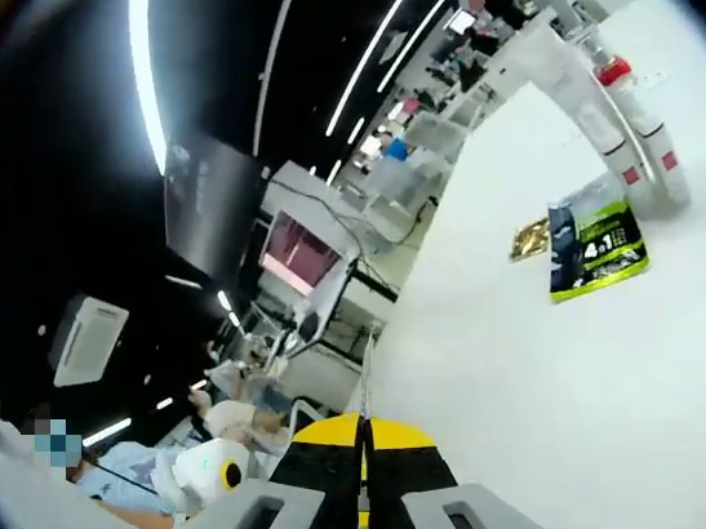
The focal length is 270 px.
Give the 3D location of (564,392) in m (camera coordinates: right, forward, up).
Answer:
(0.171, 0.152, -0.098)

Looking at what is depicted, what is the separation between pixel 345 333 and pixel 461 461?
7.092 ft

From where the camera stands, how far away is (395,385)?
0.411 m

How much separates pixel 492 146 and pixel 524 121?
0.436ft

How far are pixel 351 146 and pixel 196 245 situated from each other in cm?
498.2

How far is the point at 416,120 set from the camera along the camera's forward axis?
1684mm

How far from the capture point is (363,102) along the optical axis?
525.0 cm

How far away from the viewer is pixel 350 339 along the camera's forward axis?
2.324 meters

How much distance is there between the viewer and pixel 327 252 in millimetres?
745

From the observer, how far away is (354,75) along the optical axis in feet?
14.021

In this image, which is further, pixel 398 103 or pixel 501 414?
pixel 398 103

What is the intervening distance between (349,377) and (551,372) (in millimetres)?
1809

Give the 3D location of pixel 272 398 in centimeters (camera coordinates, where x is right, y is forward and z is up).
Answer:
(-67.4, 200.6, -109.5)

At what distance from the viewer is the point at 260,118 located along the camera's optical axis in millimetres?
3070

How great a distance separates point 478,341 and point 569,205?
211 millimetres

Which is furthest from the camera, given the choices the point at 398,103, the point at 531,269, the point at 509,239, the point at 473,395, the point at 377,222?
the point at 398,103

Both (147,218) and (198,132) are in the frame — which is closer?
(198,132)

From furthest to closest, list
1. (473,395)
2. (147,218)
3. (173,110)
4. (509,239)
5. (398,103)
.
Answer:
1. (398,103)
2. (147,218)
3. (173,110)
4. (509,239)
5. (473,395)

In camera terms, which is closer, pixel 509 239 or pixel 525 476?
pixel 525 476

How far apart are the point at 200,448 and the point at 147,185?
2768 mm

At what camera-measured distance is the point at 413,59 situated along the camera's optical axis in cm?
453.9

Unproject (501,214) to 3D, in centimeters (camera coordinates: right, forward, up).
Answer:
(25.5, 41.9, 9.1)

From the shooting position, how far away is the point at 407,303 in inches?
22.65
